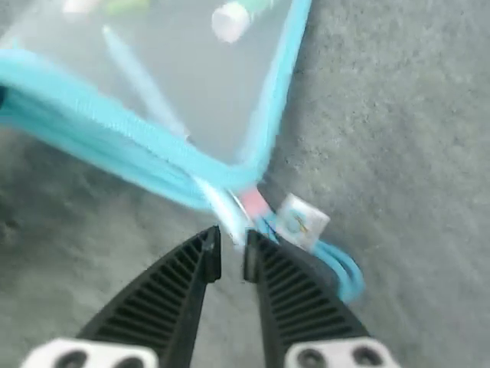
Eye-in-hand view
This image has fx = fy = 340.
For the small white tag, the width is 3.3 cm.
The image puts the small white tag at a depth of 23.3 cm.
